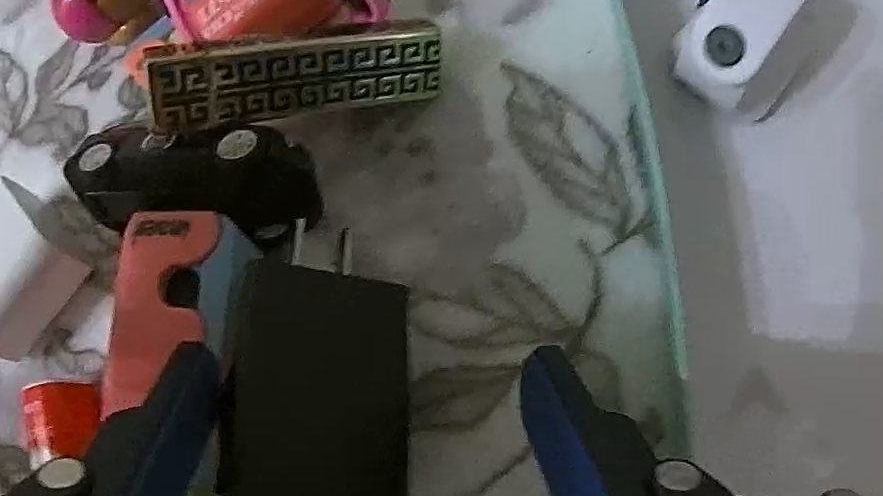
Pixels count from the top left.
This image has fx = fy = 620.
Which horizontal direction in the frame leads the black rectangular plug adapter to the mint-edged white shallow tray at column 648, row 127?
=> right
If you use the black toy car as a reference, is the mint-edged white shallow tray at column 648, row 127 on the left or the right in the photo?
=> right
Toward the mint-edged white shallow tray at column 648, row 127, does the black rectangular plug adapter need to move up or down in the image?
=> up
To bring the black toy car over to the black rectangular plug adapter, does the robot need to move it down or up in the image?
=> down
